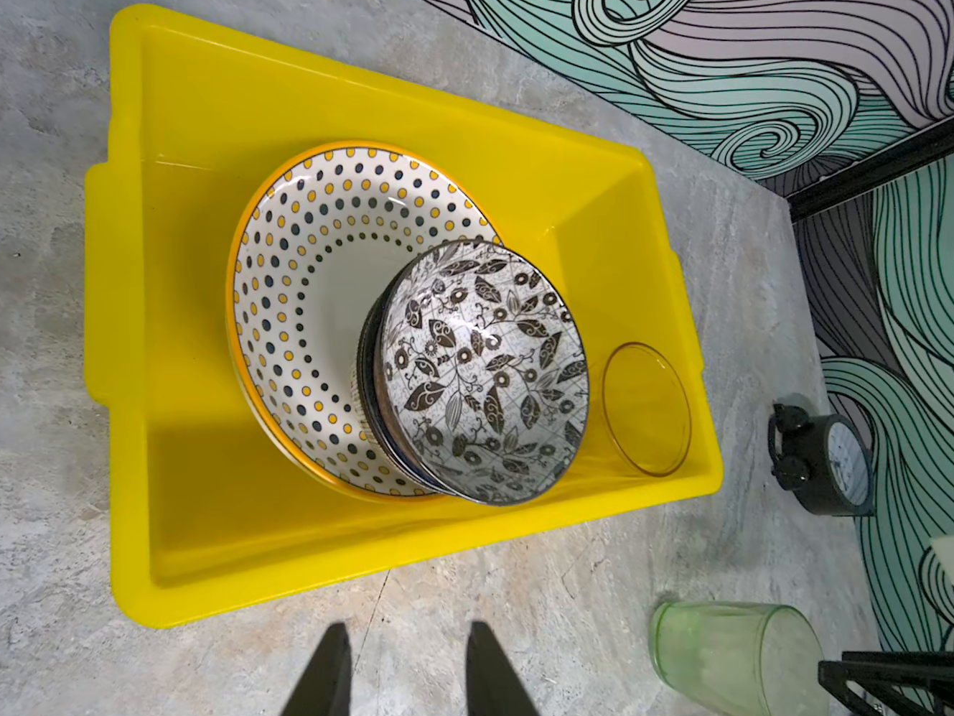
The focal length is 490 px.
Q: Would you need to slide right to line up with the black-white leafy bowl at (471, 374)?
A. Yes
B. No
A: A
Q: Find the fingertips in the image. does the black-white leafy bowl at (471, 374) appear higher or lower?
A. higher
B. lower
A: A
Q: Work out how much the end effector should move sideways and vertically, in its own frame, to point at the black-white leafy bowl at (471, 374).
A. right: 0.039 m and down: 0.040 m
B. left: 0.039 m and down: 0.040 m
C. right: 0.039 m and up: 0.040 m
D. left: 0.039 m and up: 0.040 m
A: A
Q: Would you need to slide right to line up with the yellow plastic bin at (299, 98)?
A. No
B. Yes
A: A
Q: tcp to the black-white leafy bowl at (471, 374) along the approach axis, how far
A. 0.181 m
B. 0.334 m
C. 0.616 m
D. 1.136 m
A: A
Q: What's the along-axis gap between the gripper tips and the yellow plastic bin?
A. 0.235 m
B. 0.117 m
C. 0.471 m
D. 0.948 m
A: A
